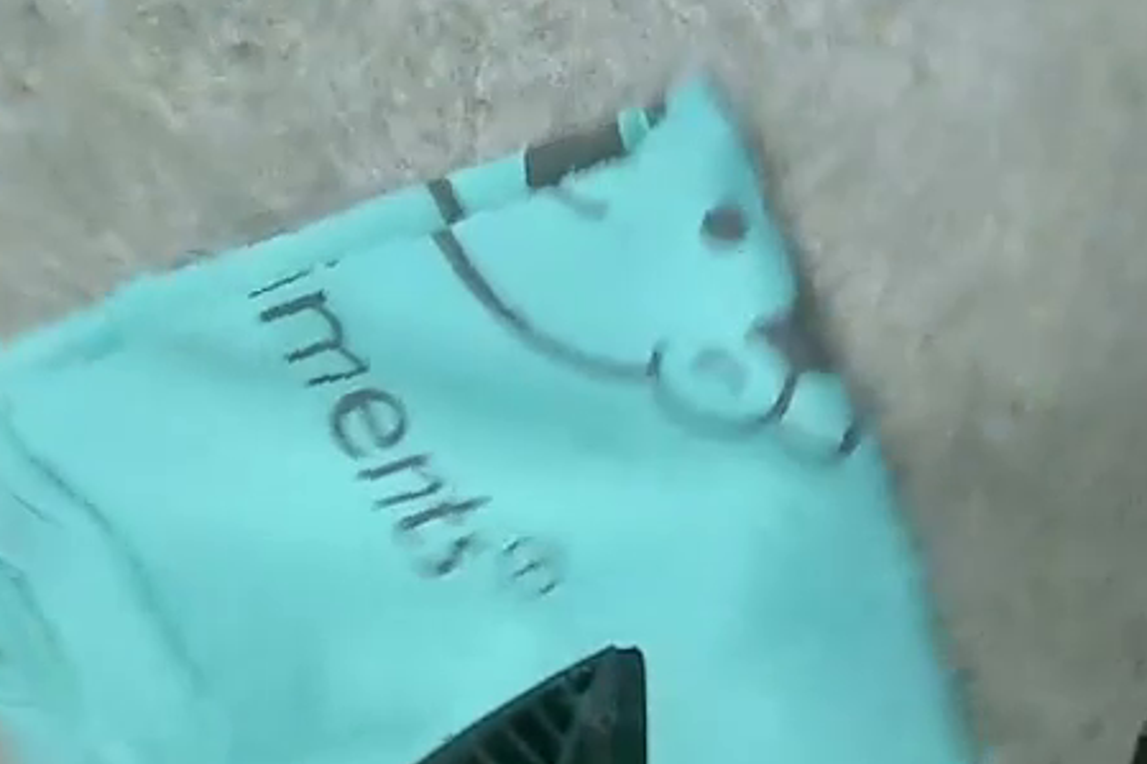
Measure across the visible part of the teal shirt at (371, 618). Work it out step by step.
True size ≈ 18.1 cm
Endpoints: (14, 748), (871, 437)
Apparent size = sqrt((871 - 14)^2 + (748 - 437)^2) = 912 px
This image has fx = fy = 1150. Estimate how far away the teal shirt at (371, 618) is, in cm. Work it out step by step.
Distance from the camera = focal length * true size / apparent size = 1150 * 18.1 / 912 = 22.8 cm
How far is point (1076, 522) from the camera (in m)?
0.259
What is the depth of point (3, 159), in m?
0.217
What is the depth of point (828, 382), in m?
0.248
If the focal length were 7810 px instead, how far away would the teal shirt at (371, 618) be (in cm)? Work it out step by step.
Distance from the camera = focal length * true size / apparent size = 7810 * 18.1 / 912 = 155.0 cm
